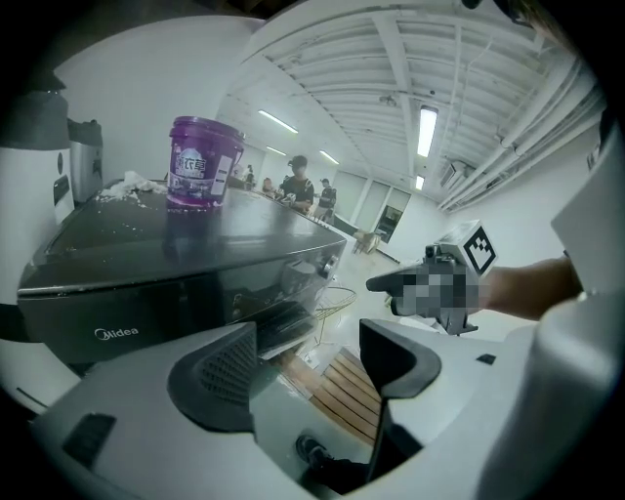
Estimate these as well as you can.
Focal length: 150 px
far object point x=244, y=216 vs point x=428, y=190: point x=428, y=190
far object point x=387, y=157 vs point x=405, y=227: point x=405, y=227
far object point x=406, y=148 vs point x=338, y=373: point x=406, y=148
